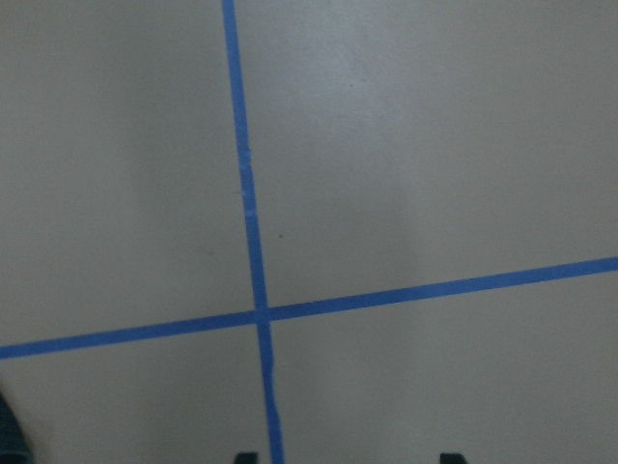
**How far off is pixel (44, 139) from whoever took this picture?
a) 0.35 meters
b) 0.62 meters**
a

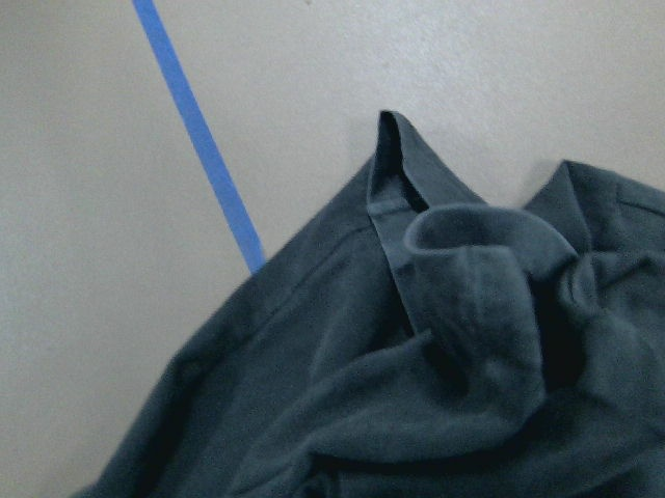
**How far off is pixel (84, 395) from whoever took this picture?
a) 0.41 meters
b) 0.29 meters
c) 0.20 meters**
c

